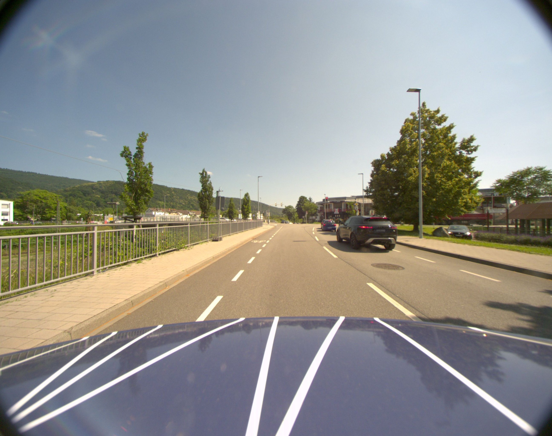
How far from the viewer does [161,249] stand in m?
7.84

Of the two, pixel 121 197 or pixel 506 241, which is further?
pixel 506 241

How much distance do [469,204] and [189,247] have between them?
19.9m

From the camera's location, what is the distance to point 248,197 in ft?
97.0

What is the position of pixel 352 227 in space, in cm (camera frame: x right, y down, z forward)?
(394, 36, 1017)

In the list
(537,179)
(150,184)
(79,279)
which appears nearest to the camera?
(79,279)

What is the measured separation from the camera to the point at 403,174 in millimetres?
18121

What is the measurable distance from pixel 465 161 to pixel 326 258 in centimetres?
1734

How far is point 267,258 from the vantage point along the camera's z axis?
817 cm

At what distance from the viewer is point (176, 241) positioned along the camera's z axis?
8.93 meters

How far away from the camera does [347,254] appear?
29.4 feet

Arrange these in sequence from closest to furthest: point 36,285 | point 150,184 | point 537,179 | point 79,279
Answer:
1. point 36,285
2. point 79,279
3. point 150,184
4. point 537,179

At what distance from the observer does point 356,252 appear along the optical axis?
29.8 ft

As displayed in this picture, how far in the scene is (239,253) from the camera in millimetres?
9684

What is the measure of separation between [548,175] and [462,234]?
2237 cm

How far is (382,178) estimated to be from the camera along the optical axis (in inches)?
713

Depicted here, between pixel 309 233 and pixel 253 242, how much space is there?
9478 mm

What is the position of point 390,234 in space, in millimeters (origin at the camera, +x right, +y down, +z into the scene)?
(4780, 606, 8174)

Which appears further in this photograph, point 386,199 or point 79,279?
point 386,199

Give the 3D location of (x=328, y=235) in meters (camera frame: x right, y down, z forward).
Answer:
(5.04, 1.49, 18.92)

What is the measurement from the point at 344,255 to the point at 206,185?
38.3ft

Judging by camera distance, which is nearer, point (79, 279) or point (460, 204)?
point (79, 279)

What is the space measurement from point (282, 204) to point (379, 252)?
4868 cm
